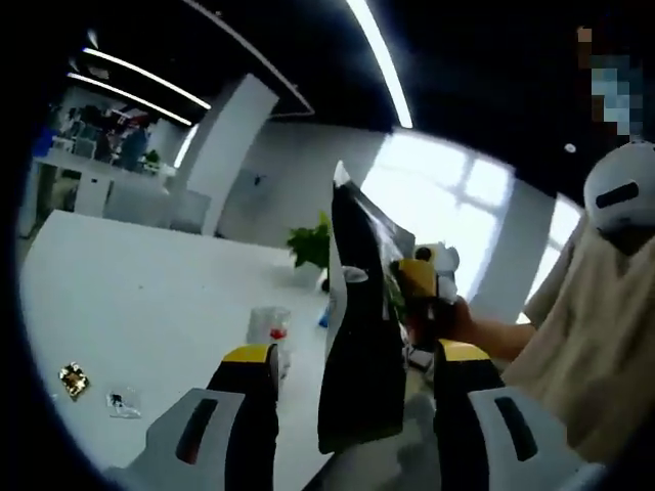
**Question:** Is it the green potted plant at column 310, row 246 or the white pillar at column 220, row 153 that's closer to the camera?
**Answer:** green potted plant

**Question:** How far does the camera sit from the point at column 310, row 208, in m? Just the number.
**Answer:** 2.69

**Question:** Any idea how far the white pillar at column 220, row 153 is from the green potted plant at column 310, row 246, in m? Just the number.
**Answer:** 2.12

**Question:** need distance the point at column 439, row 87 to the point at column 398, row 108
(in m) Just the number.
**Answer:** 0.57

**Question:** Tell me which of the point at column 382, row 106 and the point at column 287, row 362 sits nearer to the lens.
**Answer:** point at column 287, row 362

